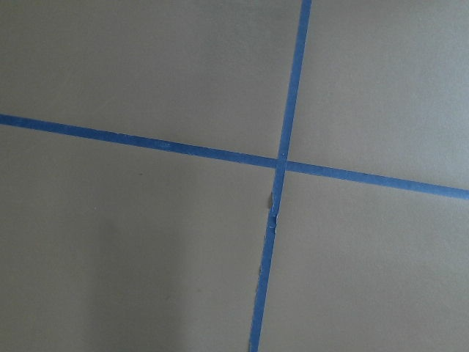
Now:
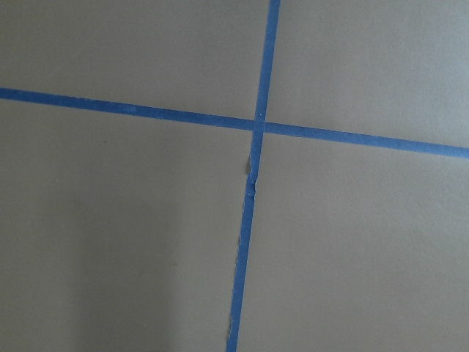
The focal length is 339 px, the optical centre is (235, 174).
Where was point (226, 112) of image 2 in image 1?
[251, 151]
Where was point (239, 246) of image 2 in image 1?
[259, 275]
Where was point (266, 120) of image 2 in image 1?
[288, 159]
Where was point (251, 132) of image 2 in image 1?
[274, 169]
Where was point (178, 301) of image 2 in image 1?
[201, 326]
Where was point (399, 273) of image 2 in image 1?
[408, 306]
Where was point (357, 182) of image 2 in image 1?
[370, 219]
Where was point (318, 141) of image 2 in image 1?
[335, 180]
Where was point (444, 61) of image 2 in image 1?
[451, 111]
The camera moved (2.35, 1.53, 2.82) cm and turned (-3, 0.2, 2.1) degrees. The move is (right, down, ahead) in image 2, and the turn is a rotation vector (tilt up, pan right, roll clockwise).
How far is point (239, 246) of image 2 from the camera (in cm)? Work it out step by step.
Same point in image 1: (259, 275)
Lens distortion: small
Corrected for the turn = (259, 275) rotated by (3, -0.2, -2.1) degrees = (261, 255)
Shift in x = 261 - 239 = 22 px
Pixels from centre = 261 - 235 = 26 px
Depth = (focal length * move right - pixels from centre * move ahead) / shift = (339 * 2.35 - 26 * 2.82) / 22 = (796.65 - 73.32) / 22 = 723.33 / 22 = 32.9 cm
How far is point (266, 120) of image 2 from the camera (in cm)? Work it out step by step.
Same point in image 1: (288, 159)
Lens distortion: small
Corrected for the turn = (288, 159) rotated by (3, -0.2, -2.1) degrees = (286, 139)
Shift in x = 286 - 266 = 20 px
Pixels from centre = 286 - 235 = 51 px
Depth = (focal length * move right - pixels from centre * move ahead) / shift = (339 * 2.35 - 51 * 2.82) / 20 = (796.65 - 143.82) / 20 = 652.83 / 20 = 32.6 cm
